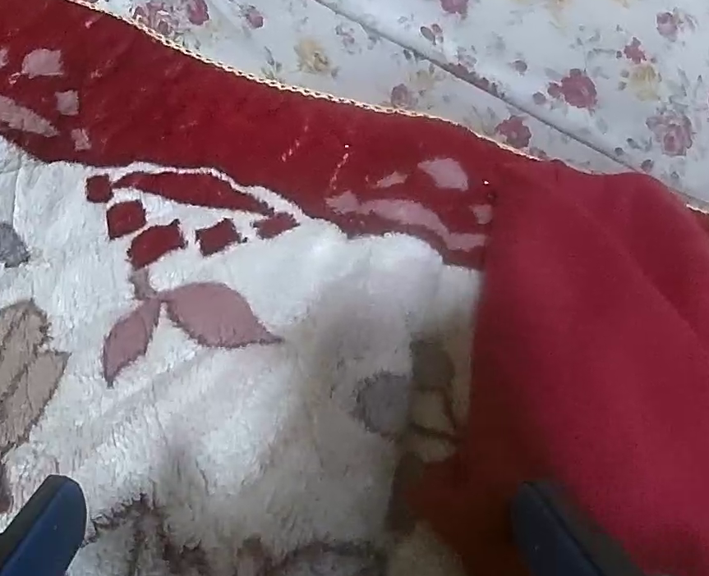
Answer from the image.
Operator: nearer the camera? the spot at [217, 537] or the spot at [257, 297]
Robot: spot at [217, 537]
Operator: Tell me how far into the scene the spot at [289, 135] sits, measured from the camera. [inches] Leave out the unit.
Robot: 11.5
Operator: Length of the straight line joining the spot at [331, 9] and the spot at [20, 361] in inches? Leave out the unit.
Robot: 10.7
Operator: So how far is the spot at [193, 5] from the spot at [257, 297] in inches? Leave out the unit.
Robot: 9.3
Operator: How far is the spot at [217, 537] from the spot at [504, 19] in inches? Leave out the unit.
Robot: 12.4
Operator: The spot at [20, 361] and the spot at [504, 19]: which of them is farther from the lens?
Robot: spot at [504, 19]
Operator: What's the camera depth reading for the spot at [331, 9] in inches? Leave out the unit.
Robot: 11.5
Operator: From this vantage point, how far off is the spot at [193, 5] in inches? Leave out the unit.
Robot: 11.9
